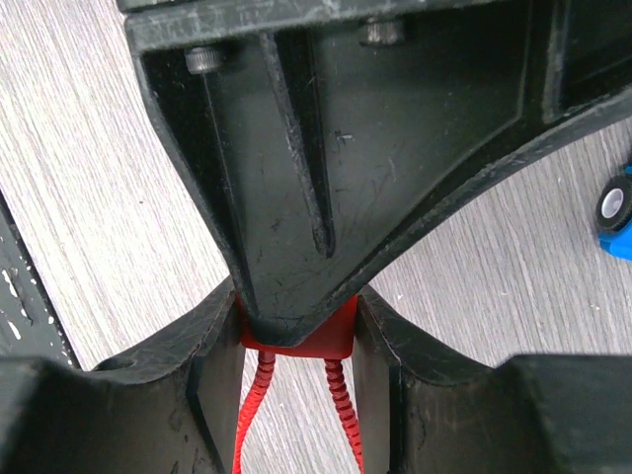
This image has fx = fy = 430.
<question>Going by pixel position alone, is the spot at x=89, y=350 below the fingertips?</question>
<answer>yes</answer>
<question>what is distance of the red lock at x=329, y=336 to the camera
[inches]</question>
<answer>4.7</answer>
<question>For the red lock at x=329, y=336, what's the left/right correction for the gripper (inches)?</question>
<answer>0.4 to the right</answer>
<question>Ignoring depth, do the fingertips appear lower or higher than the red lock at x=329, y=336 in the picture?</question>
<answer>higher</answer>
